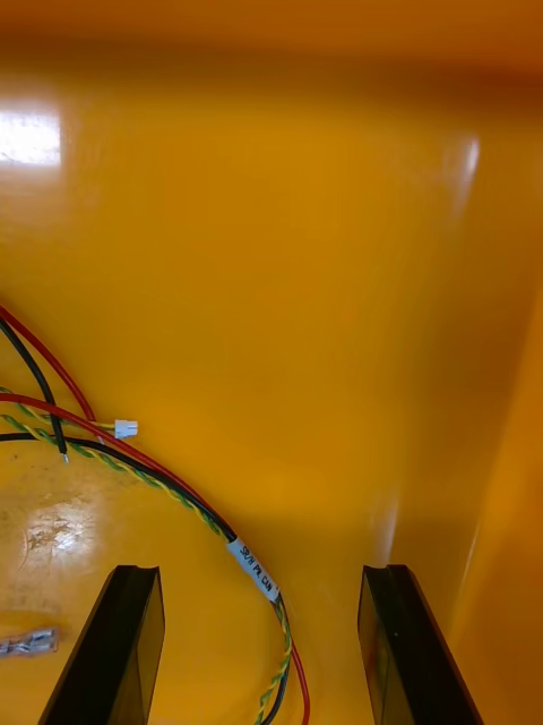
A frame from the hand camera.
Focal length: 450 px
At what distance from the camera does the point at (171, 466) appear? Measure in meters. 0.126 m
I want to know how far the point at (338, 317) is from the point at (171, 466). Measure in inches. 2.4 in
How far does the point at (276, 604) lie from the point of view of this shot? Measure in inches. 5.3 in
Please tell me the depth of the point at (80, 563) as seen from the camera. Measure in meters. 0.135 m
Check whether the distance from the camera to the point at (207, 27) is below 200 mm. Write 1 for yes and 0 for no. 1
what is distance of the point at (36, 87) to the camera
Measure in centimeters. 9.9 cm
